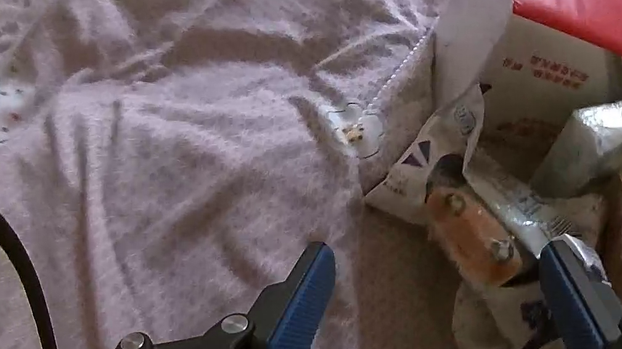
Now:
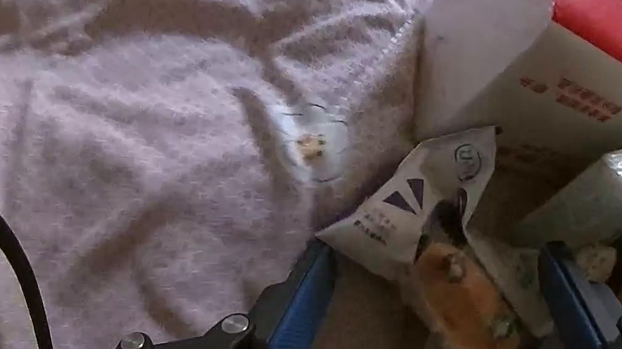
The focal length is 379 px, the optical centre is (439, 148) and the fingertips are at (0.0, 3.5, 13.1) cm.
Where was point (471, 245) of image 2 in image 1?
[470, 184]
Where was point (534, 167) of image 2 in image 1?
[533, 140]
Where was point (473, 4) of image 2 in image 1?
[464, 13]
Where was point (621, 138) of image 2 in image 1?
[595, 100]
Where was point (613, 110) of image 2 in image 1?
[581, 77]
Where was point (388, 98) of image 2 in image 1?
[411, 95]
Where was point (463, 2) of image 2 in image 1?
[458, 13]
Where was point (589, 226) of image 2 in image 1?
[572, 170]
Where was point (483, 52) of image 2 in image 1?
[474, 47]
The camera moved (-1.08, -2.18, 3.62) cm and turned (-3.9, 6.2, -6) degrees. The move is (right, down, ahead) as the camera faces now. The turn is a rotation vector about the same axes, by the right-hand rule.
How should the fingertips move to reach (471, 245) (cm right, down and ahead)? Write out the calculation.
In image 1: (470, 184)
Lens distortion: small
With the camera's turn undone = (470, 184) rotated by (3.9, -6.2, 6) degrees = (426, 159)
Disparity in y = 159 − 245 = -86 px
Pixels from centre = 159 − 148 = 11 px
Depth = (focal length × move down − pixels from centre × move ahead) / disparity = (379 × (-2.18) − 11 × 3.62) / (-86) = (-826.22 − 39.82) / (-86) = -866.04 / (-86) = 10.1 cm
Right of the camera = (x − centre x) × depth / focal length = (471 − 439) × 10.1 / 379 = 0.9 cm
Down from the camera = (y − centre y) × depth / focal length = (245 − 148) × 10.1 / 379 = 2.6 cm
Offset = (right, down, depth) − fingertips = (0.9, 2.6, 10.1) − (0.0, 3.5, 13.1) = (0.9, -0.9, -3.0) cm
Between the fingers? maybe
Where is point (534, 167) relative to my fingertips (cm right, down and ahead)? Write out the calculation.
In image 1: (533, 140)
Lens distortion: small
With the camera's turn undone = (533, 140) rotated by (3.9, -6.2, 6) degrees = (492, 122)
Disparity in y = 122 − 167 = -45 px
Pixels from centre = 122 − 148 = -26 px
Depth = (focal length × move down − pixels from centre × move ahead) / disparity = (379 × (-2.18) − (-26) × 3.62) / (-45) = (-826.22 − (-94.12)) / (-45) = -732.1 / (-45) = 16.3 cm
Right of the camera = (x − centre x) × depth / focal length = (534 − 439) × 16.3 / 379 = 4.1 cm
Down from the camera = (y − centre y) × depth / focal length = (167 − 148) × 16.3 / 379 = 0.8 cm
Offset = (right, down, depth) − fingertips = (4.1, 0.8, 16.3) − (0.0, 3.5, 13.1) = (4.1, -2.7, 3.2) cm
Between the fingers? no
